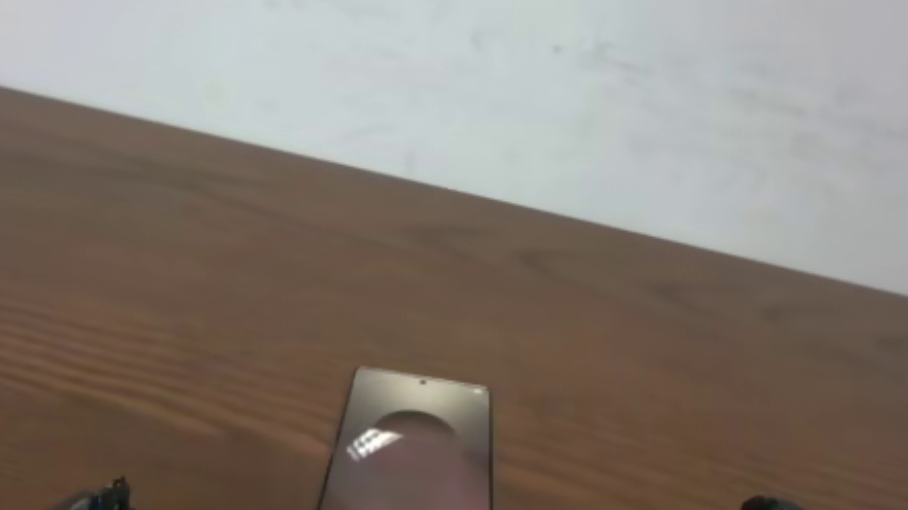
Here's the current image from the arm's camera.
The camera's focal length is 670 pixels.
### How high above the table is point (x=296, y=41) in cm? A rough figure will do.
Its height is 10 cm.

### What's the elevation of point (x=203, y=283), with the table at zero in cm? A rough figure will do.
It's 0 cm up.

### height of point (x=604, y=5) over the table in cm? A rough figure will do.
Its height is 18 cm.

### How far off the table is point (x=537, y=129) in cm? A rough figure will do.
Its height is 7 cm.

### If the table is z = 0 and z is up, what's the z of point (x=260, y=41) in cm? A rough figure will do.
It's 9 cm up.

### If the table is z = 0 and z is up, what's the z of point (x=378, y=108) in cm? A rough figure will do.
It's 6 cm up.

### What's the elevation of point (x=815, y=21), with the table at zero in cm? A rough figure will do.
It's 21 cm up.

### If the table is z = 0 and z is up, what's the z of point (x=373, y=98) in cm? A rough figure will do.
It's 7 cm up.

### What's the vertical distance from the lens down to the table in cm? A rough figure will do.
It's 24 cm up.

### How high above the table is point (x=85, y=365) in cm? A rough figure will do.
Its height is 0 cm.

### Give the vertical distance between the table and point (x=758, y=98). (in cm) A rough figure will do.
It's 14 cm up.

